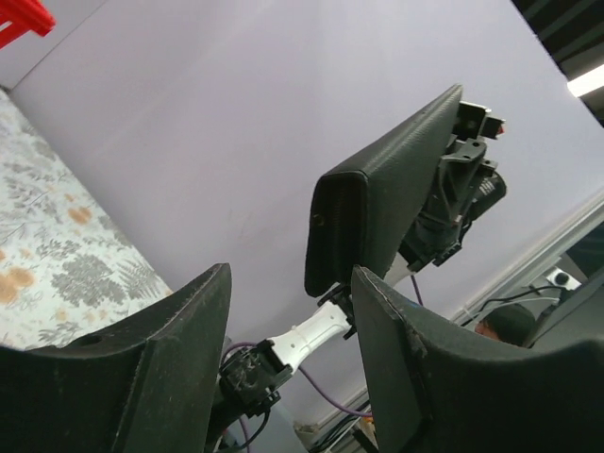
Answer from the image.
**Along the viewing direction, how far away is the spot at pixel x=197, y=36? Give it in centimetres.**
Along the camera's viewing axis, the spot at pixel x=197, y=36 is 80.9 cm out.

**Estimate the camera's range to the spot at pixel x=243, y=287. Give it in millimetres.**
The estimated depth of the spot at pixel x=243, y=287 from the camera is 817 mm.

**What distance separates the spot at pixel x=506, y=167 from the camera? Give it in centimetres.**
The spot at pixel x=506, y=167 lies at roughly 79.6 cm from the camera.

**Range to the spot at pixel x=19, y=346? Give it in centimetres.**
The depth of the spot at pixel x=19, y=346 is 38.0 cm.

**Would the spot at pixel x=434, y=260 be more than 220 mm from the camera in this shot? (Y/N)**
Y.

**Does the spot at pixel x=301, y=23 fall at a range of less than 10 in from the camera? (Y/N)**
N.

